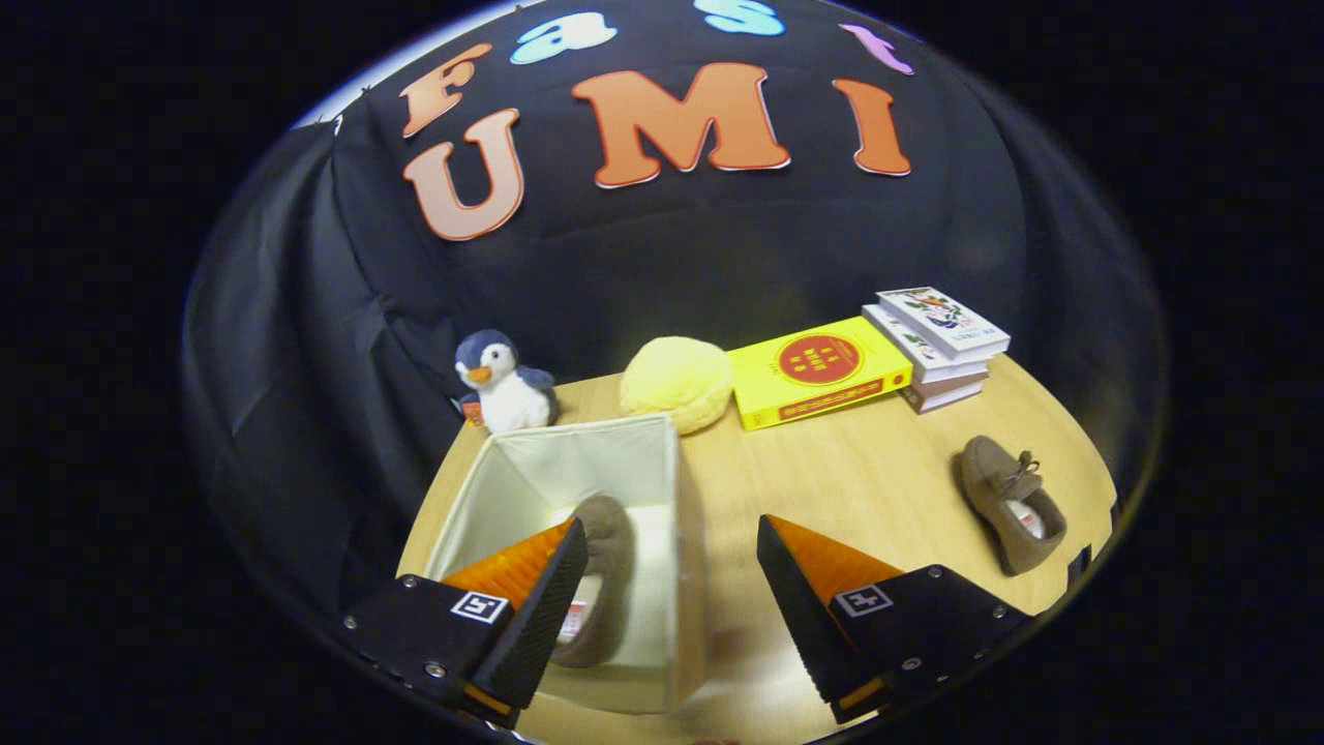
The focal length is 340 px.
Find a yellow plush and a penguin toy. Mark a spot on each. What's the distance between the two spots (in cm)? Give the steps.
Yellow plush: pixel (678, 374), depth ≈ 44.0 cm
Penguin toy: pixel (517, 396), depth ≈ 50.4 cm
Gap in the image plane ≈ 25.8 cm
Depth gap = 50.4 − 44.0 = 6.4 cm
Straight-line distance = √(gap in the image plane² + depth gap²) = √(25.8² + 6.4²) = 26.6 cm
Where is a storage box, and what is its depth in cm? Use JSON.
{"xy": [811, 370], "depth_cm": 47.6}
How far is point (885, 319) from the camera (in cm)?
54.2
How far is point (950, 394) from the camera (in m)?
0.402
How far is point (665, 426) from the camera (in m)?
0.291
